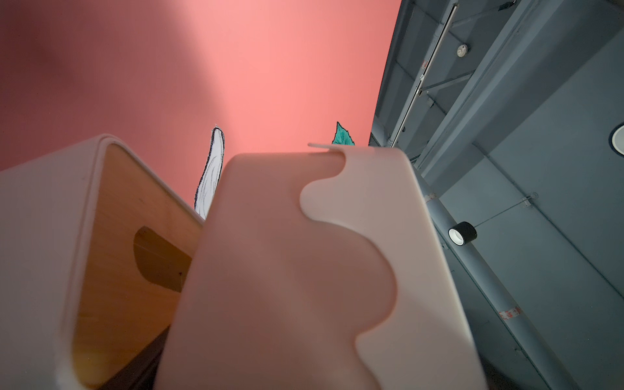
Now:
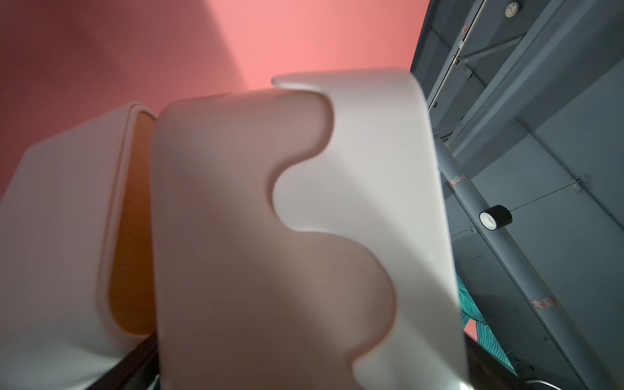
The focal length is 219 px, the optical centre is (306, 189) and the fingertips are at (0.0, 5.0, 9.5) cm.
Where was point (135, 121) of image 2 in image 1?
[104, 155]
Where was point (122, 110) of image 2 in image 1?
[91, 143]
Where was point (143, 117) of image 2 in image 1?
[115, 150]
